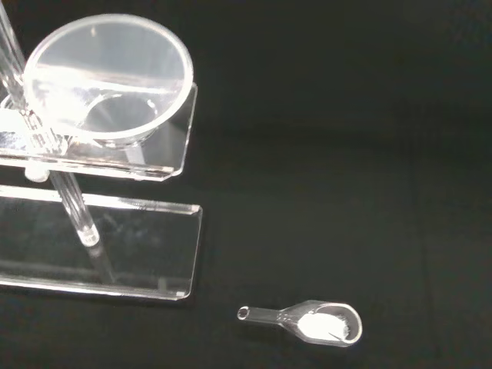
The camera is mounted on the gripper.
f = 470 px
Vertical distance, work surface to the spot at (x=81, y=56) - 8.1 inches.
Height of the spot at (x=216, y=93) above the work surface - 0.0 inches.
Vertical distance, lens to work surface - 16.2 inches.
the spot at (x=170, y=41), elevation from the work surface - 8.7 inches.
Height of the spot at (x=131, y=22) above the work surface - 8.8 inches.
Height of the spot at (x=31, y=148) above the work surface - 7.2 inches.
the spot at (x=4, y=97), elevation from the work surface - 7.8 inches.
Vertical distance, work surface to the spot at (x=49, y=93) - 8.3 inches.
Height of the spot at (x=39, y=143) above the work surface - 7.3 inches.
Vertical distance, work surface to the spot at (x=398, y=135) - 0.0 inches.
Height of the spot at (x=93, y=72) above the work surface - 7.7 inches.
